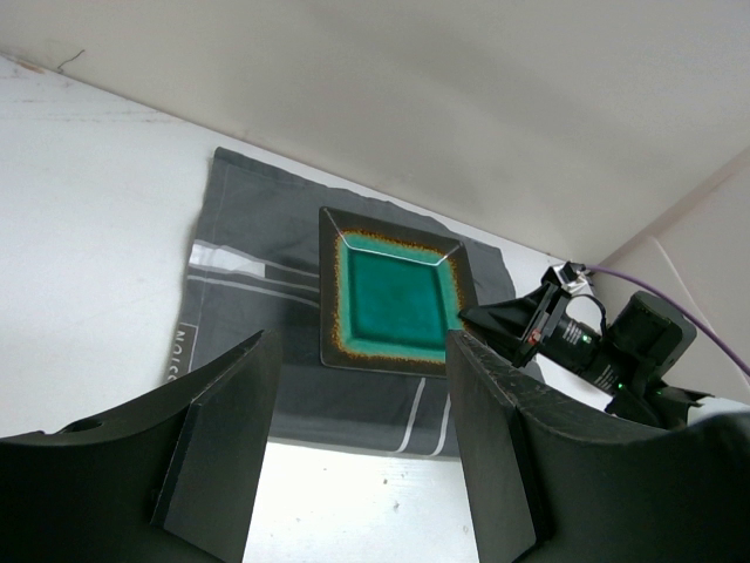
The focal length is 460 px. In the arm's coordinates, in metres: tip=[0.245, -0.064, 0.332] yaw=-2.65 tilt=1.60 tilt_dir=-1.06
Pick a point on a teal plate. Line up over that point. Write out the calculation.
Teal plate: at (396, 284)
Going straight down, the gripper lands at: (180, 544)
Gap right in the picture ≈ 0.163 m
Gap up in the picture ≈ 0.281 m
Picture right, in the arm's axes = (cos(yaw), sin(yaw)) = (cos(-2.65), sin(-2.65)) = (-0.882, -0.472)
Picture up, in the arm's axes = (-sin(yaw), cos(yaw)) = (0.472, -0.882)
Move = gap right × picture right + gap up × picture up = 0.163 × (-0.882, -0.472) + 0.281 × (0.472, -0.882) = (-0.011, -0.325) m
New position = tip + move = (0.245, -0.064) + (-0.011, -0.325) = (0.234, -0.389) m
Length of the move = √((-0.011)² + (-0.325)²) = 0.325 m
Lined up already (within 0.02 m)? 0.325 ≥ 0.02, so no
